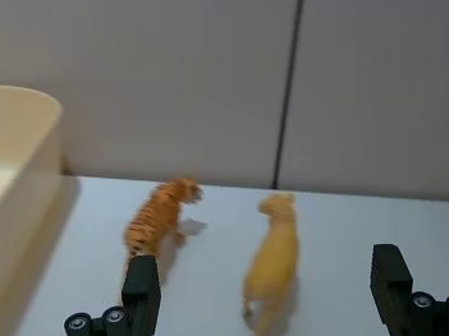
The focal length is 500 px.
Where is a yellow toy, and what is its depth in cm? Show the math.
Location: (271, 265)
Edges: (249, 265), (297, 274)
Span in the image = √((297 - 249)² + (274 - 265)²) = 49 px
True span ≈ 3.0 cm
Distance from the camera = focal length × true span / span in the image = 500 × 3.0 / 49 = 30.6 cm
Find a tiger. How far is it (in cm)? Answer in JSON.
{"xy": [160, 215], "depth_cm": 34.9}
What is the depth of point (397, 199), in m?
0.501
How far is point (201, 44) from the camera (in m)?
0.426
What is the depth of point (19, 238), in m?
0.352
